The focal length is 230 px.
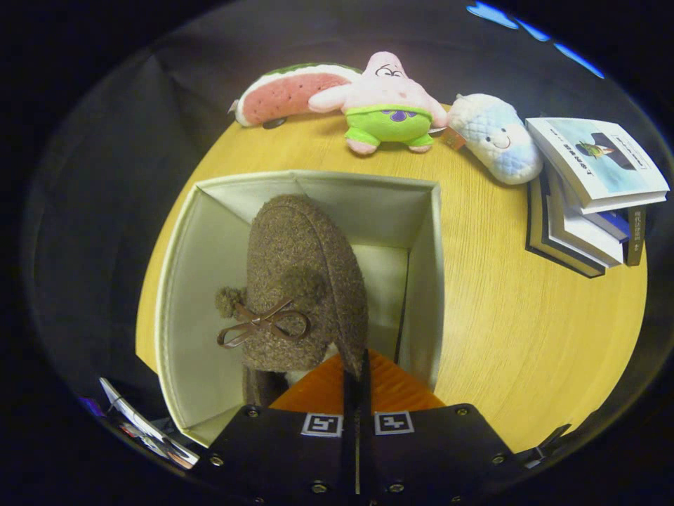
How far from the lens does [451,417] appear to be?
5.4 cm

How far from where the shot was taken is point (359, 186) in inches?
5.50

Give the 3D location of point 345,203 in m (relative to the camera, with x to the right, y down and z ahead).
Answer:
(0.006, -0.043, 0.170)

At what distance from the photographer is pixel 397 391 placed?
86 millimetres

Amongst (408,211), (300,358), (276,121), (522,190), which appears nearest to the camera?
(300,358)

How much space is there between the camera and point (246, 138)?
433 mm

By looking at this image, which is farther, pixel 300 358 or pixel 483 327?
pixel 483 327

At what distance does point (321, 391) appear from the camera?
0.291 feet

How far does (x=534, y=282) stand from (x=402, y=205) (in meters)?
0.260

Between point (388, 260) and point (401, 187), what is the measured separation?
0.158 m

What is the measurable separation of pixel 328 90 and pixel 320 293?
1.149 feet

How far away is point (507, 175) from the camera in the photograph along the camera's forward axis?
0.249 meters

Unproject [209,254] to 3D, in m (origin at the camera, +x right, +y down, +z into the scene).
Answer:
(-0.114, 0.001, 0.184)

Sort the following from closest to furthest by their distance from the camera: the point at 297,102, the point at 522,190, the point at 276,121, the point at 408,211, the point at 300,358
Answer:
the point at 300,358 < the point at 408,211 < the point at 522,190 < the point at 297,102 < the point at 276,121

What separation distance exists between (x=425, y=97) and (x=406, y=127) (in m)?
0.075

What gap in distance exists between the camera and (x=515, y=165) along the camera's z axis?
8.95 inches

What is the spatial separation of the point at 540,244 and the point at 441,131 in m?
0.265

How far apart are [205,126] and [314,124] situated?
60.4 centimetres

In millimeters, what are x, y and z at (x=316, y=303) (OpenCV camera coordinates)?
(-12, 34, 130)

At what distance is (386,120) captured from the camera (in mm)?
264

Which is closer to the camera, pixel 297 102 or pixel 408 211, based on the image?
pixel 408 211

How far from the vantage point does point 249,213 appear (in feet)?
0.676
